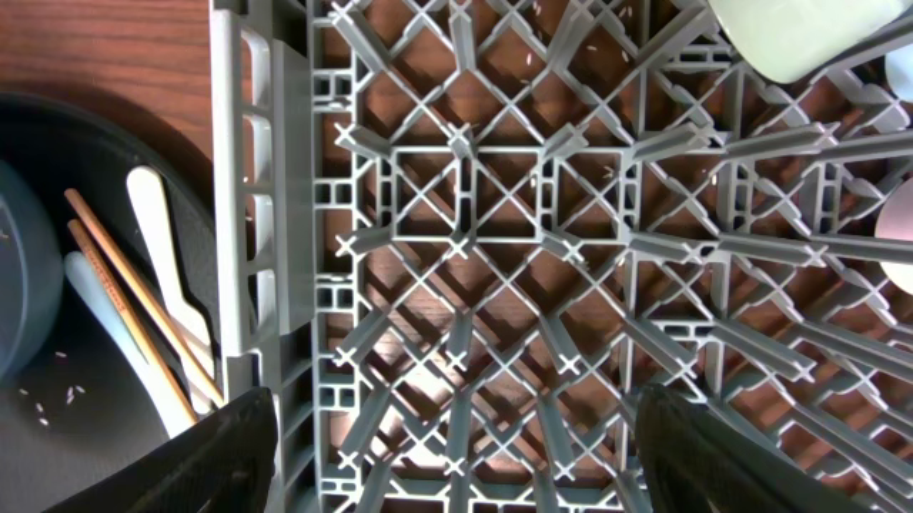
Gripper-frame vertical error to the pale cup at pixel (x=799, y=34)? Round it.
Up by 8 centimetres
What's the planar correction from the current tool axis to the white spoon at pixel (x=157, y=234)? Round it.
Left by 20 centimetres and down by 4 centimetres
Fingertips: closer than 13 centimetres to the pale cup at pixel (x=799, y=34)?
No
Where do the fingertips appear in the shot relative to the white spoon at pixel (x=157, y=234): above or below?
Below
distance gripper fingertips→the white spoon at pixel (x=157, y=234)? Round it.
About 29 centimetres
